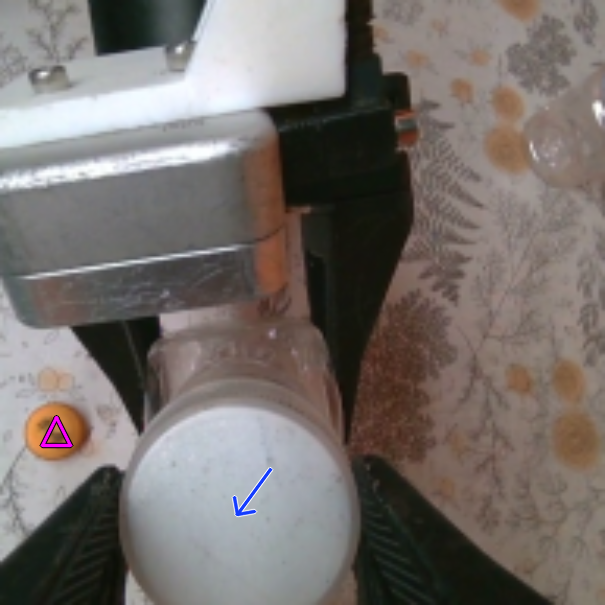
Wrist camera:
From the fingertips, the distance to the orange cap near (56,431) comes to 202mm.
